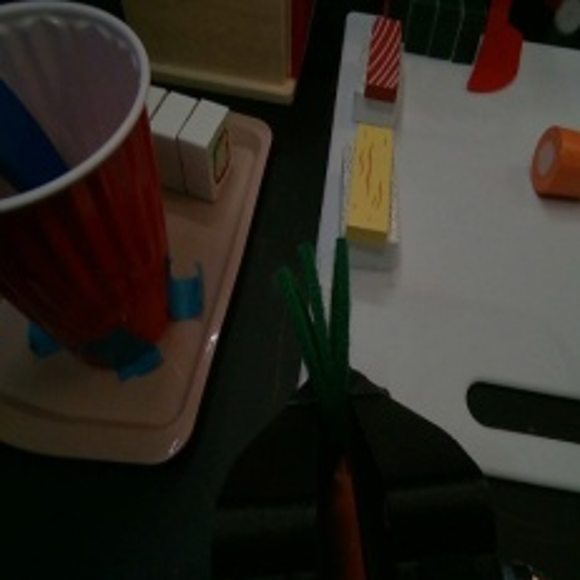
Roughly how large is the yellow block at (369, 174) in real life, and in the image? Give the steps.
Physical span ~ 7.1 cm
Edges: (367, 242), (372, 126)
Apparent span = sqrt((372 - 367)**2 + (242 - 126)**2) = 116 px
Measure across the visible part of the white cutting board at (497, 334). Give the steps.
Physical span ~ 25.9 cm
Edges: (497, 94), (497, 475)
Apparent span = 475 - 94 = 381 px
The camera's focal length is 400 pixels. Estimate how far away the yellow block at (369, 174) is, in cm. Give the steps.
Distance from the camera = focal length * physical span / apparent span = 400 * 7.1 / 116 = 24.5 cm
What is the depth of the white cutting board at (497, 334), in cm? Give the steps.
Distance from the camera = focal length * physical span / apparent span = 400 * 25.9 / 381 = 27.2 cm
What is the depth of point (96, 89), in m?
0.177
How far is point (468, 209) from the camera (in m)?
0.283
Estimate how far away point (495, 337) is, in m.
0.239
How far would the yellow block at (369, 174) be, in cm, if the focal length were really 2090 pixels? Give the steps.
Distance from the camera = focal length * physical span / apparent span = 2090 * 7.1 / 116 = 127.9 cm
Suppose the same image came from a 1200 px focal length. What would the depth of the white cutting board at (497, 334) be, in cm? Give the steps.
Distance from the camera = focal length * physical span / apparent span = 1200 * 25.9 / 381 = 81.6 cm
